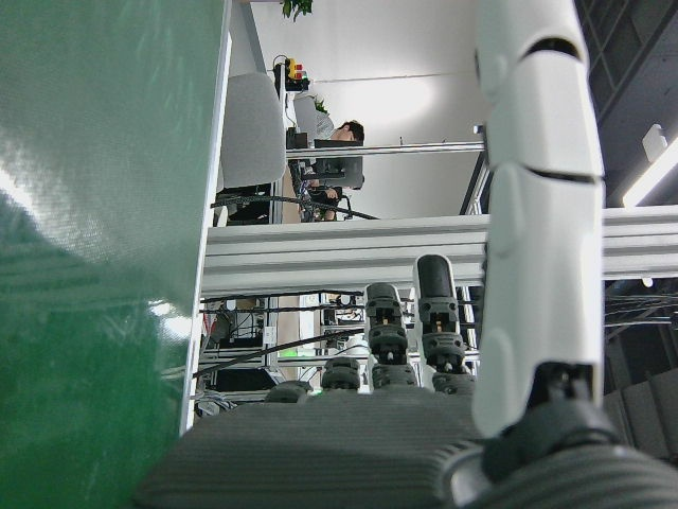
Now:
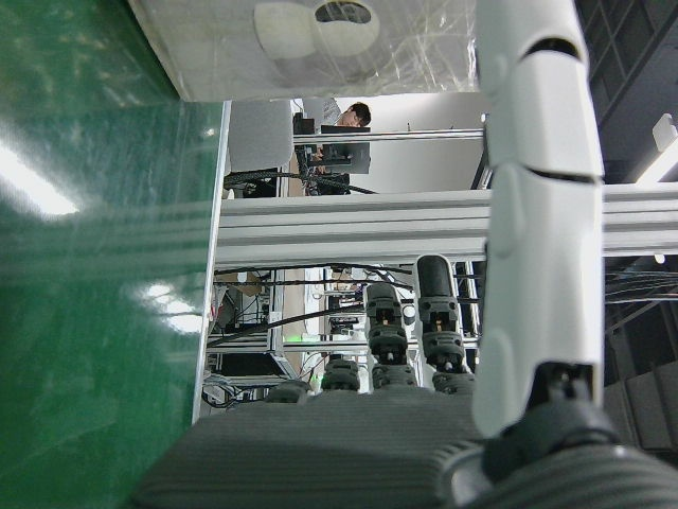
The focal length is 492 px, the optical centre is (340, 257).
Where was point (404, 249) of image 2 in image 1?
[400, 275]
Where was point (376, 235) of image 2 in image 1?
[369, 262]
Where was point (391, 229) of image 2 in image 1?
[384, 256]
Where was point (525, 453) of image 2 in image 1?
on the gripper
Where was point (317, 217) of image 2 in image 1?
[310, 244]
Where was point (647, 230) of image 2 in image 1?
[639, 254]
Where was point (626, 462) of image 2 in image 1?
on the gripper
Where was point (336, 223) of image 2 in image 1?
[329, 250]
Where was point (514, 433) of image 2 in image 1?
on the gripper
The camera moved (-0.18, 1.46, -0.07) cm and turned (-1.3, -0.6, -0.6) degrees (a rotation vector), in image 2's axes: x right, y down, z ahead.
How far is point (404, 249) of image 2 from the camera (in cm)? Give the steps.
Match in image 1: (400, 275)
Lens distortion: small
Corrected for the turn = (400, 275) rotated by (1.3, 0.6, 0.6) degrees = (405, 265)
Disparity in y = 265 - 249 = 16 px
Pixels from centre = 265 - 257 = 8 px
Depth = (focal length * move down - pixels from centre * move ahead) / disparity = (492 * 1.46 - 8 * (-0.07)) / 16 = (718.32 - (-0.56)) / 16 = 718.88 / 16 = 44.9 cm
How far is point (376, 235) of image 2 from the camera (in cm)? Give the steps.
Match in image 1: (369, 262)
Lens distortion: small
Corrected for the turn = (369, 262) rotated by (1.3, 0.6, 0.6) degrees = (374, 251)
Disparity in y = 251 - 235 = 16 px
Pixels from centre = 251 - 257 = -6 px
Depth = (focal length * move down - pixels from centre * move ahead) / disparity = (492 * 1.46 - (-6) * (-0.07)) / 16 = (718.32 - 0.42) / 16 = 717.9 / 16 = 44.9 cm
